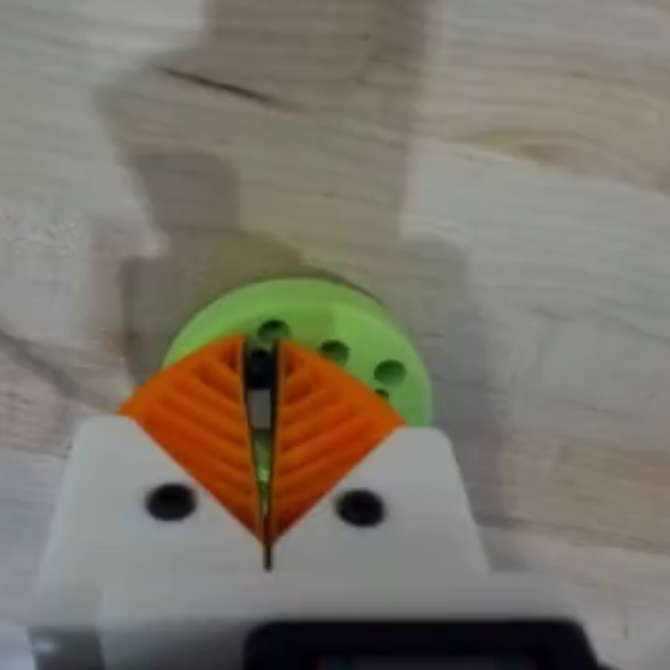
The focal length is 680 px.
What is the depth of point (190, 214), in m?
0.204
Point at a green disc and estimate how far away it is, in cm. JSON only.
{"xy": [317, 313], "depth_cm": 21.0}
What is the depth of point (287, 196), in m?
0.203
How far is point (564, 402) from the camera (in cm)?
24.1
